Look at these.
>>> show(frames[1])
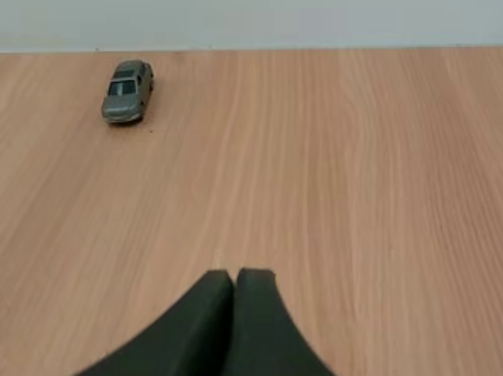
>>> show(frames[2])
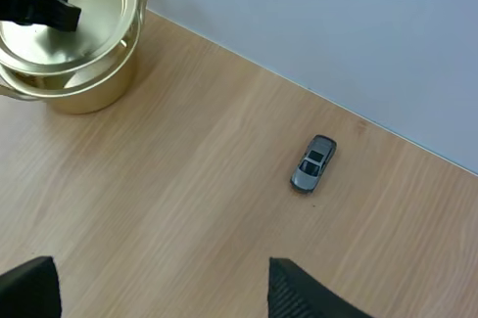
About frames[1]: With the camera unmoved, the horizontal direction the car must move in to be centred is right.
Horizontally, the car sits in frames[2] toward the right.
